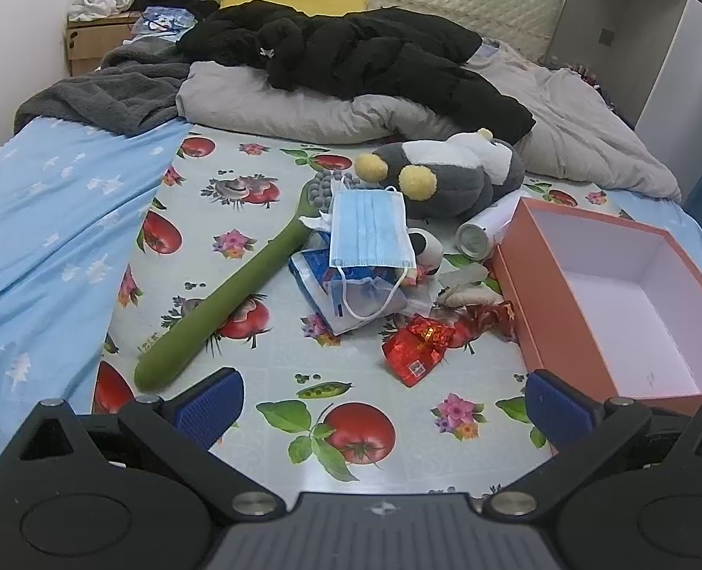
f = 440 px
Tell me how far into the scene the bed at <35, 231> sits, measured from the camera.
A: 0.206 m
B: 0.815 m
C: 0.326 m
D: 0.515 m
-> D: 0.515 m
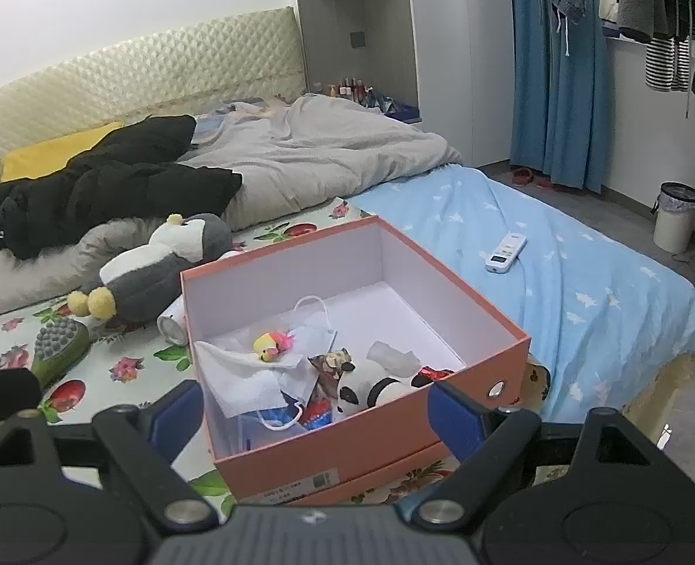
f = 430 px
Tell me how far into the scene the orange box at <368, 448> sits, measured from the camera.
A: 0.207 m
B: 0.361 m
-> B: 0.361 m
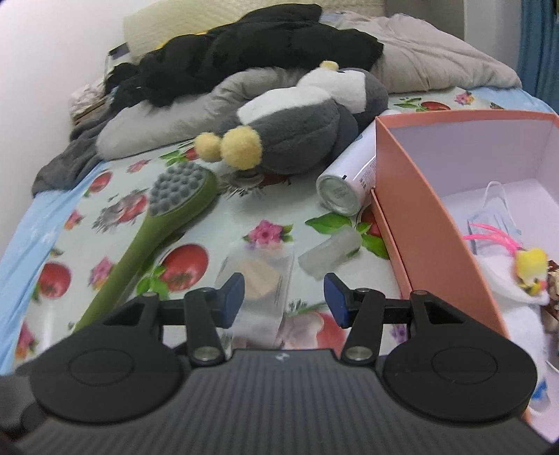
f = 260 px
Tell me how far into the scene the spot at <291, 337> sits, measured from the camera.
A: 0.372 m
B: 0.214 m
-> B: 0.214 m
